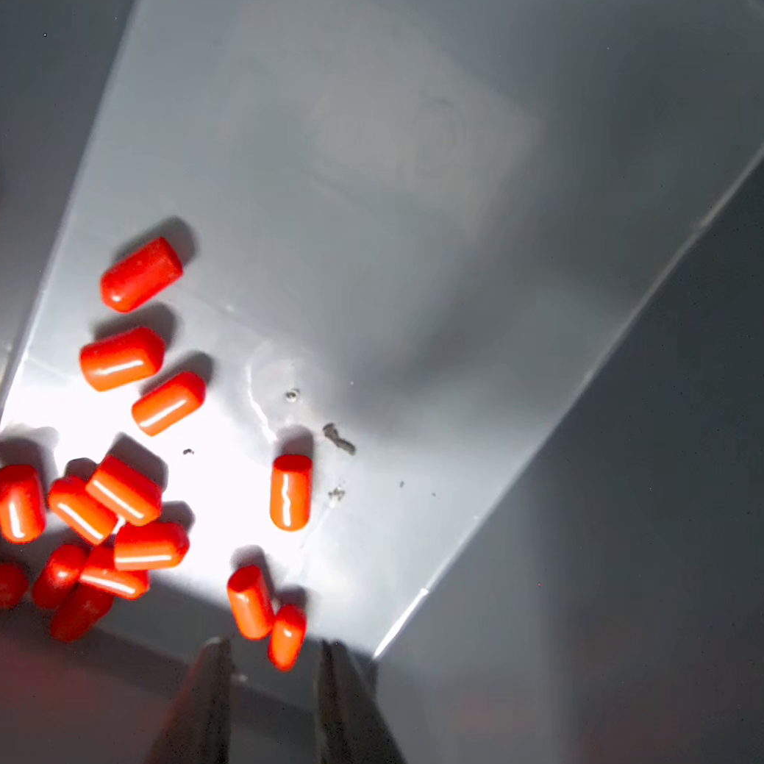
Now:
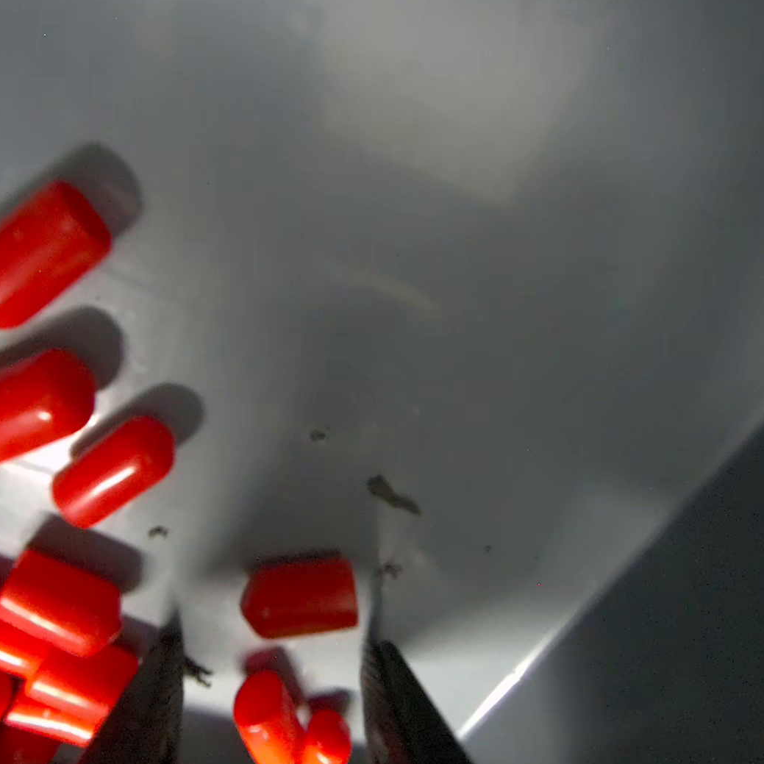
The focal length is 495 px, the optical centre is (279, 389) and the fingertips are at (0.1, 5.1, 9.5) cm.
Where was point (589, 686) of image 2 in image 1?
[474, 610]
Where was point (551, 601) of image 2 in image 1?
[446, 529]
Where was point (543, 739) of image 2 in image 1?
[444, 653]
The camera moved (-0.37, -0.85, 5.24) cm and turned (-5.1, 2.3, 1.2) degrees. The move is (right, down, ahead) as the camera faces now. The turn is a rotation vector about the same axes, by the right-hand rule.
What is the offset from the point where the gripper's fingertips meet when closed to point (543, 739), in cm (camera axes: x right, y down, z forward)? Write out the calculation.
In image 1: (444, 653)
Lens distortion: small
Without the rotation = (444, 653) rotated by (5.1, -2.3, -1.2) degrees = (421, 593)
Shift in y = 593 - 739 = -146 px
Pixels from centre = 593 - 389 = 204 px
Depth = (focal length * move down - pixels from centre * move ahead) / shift = (495 * (-0.85) - 204 * 5.24) / (-146) = (-420.75 - 1068.96) / (-146) = -1489.71 / (-146) = 10.2 cm
Right of the camera ~ 5.5 cm
Down from the camera ~ 6.7 cm
From the fingertips = (right, down, depth) - fingertips = (5.5, 6.7, 10.2) - (0.1, 5.1, 9.5) = (5.4, 1.6, 0.7) cm
Between the fingers? no
